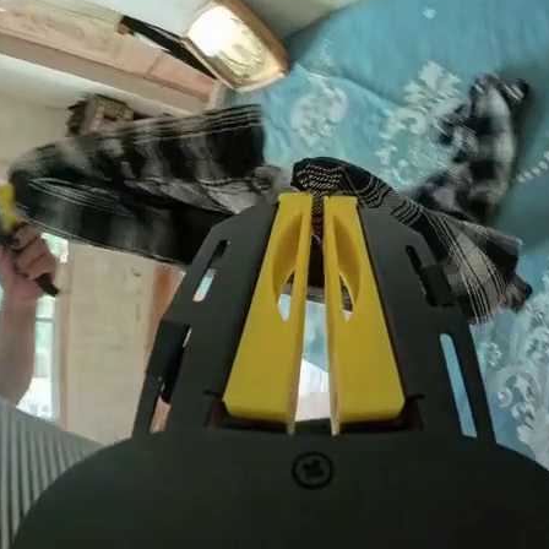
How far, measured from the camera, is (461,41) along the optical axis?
0.475 metres

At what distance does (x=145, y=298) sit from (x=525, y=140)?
136.92 inches

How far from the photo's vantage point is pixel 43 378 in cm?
320.6

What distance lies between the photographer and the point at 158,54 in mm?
1441

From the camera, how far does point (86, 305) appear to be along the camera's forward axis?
3.111 meters

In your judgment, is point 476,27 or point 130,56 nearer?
point 476,27

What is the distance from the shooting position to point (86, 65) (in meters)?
1.669

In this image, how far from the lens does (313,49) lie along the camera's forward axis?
0.852m

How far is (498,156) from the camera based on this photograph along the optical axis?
42.9 centimetres

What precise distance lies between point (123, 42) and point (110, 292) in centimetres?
240.9

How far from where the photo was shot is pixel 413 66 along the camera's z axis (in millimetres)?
572

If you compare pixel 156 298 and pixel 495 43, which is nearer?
pixel 495 43

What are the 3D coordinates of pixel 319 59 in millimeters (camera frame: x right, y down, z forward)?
(116, -595, 830)

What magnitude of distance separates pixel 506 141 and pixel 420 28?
1.133 ft

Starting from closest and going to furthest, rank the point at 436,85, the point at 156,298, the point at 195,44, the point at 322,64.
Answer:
the point at 436,85, the point at 322,64, the point at 195,44, the point at 156,298

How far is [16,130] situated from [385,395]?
338.1cm

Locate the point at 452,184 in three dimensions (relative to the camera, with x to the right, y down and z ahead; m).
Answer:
(0.296, -0.142, 0.507)

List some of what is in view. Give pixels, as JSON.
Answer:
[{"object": "pants", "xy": [152, 185]}]
